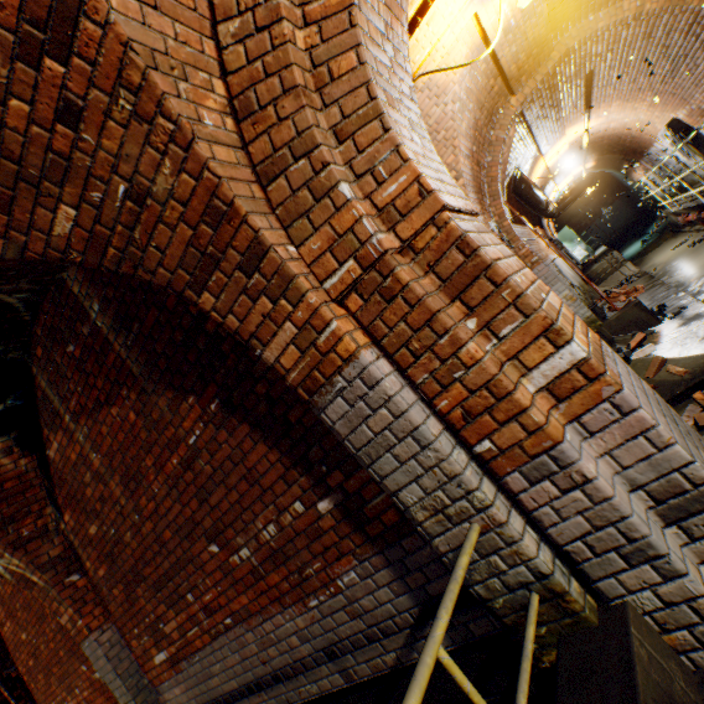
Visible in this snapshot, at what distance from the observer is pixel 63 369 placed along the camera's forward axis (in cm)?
383

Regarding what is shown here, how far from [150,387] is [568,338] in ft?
9.72

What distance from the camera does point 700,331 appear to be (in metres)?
5.34

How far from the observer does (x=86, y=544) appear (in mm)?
4544

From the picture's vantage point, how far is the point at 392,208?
187 centimetres

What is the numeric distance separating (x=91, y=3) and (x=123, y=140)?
49 cm

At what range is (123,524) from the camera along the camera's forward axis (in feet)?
13.1

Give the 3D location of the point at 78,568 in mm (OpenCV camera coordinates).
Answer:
(-3180, 2510, 4759)

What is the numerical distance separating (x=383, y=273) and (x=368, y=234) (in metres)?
0.19

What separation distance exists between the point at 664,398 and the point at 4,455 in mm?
7431

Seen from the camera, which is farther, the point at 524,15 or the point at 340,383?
the point at 524,15

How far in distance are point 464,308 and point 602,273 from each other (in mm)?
14891

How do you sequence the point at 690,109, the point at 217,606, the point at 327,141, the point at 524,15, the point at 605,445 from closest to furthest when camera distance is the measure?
the point at 605,445, the point at 327,141, the point at 217,606, the point at 524,15, the point at 690,109

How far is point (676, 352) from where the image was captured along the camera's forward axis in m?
5.22

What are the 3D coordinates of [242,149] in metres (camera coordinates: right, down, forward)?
(-0.57, -1.06, 2.04)

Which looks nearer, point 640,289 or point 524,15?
point 524,15

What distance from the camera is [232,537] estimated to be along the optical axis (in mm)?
3141

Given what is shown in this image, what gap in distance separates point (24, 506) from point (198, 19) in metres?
5.14

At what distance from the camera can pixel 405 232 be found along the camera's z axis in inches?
73.6

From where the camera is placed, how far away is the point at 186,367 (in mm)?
2908

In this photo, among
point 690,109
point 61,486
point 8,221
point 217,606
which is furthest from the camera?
point 690,109

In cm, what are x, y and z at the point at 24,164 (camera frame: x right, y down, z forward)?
(-159, -91, 192)

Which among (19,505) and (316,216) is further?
(19,505)
